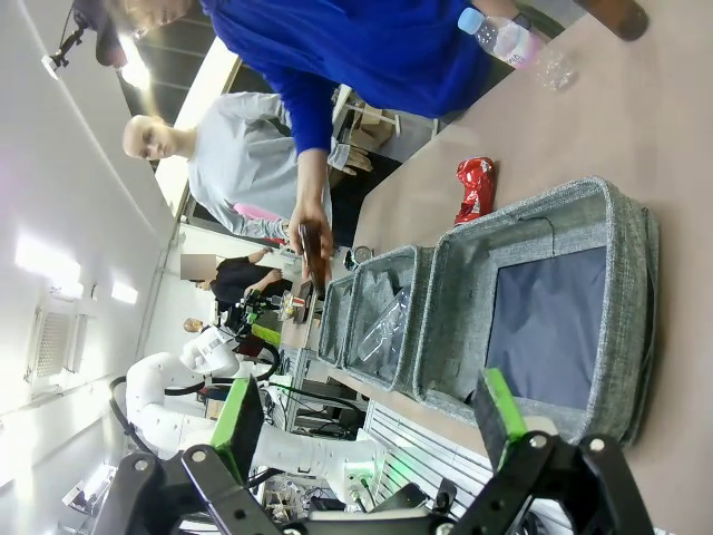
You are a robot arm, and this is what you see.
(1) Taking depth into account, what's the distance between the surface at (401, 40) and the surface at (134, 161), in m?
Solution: ~3.842 m
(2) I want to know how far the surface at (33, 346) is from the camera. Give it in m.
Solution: ~2.051 m
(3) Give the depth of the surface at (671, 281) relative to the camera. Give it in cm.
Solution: ~27.0 cm
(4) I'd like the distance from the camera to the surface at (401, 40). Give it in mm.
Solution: ~622 mm
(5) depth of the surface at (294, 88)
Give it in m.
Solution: ~0.756 m
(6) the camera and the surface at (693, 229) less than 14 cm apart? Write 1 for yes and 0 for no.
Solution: 0
